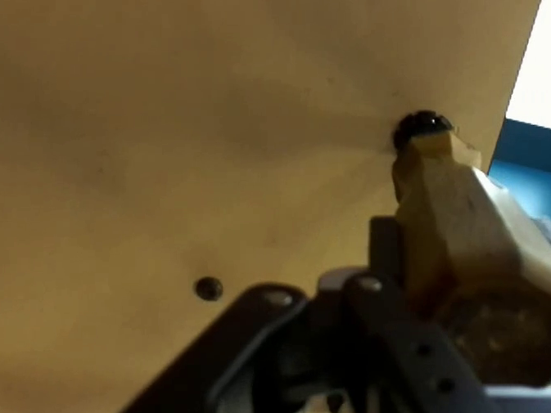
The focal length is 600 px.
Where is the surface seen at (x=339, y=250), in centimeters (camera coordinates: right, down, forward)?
(3.2, 2.2, 29.8)

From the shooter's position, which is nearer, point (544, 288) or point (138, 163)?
point (544, 288)

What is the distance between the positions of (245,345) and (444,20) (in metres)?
0.20

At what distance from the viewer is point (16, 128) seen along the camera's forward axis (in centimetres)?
30.3

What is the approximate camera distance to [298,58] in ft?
0.89

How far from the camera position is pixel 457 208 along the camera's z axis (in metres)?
0.14

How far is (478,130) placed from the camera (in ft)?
0.88

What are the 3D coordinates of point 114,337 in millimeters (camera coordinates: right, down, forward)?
(-84, 70, 335)

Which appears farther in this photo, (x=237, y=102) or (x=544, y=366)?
(x=237, y=102)

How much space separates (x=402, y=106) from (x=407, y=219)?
0.13 m

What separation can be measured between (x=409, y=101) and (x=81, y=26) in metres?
0.15

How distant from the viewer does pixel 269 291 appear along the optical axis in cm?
12.1

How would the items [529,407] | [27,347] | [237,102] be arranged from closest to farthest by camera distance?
[529,407] < [237,102] < [27,347]

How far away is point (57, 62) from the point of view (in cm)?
28.9

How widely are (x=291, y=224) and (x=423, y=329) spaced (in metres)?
0.20

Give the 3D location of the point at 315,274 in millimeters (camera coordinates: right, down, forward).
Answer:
(21, 34, 304)

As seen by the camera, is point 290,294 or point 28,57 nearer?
point 290,294

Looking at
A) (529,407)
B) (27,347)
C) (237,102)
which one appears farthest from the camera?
(27,347)

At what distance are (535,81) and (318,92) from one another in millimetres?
3405

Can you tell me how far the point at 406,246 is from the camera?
14.1 cm

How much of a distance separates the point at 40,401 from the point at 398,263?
28.8 cm

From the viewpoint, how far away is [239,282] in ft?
1.02

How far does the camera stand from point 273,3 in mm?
264
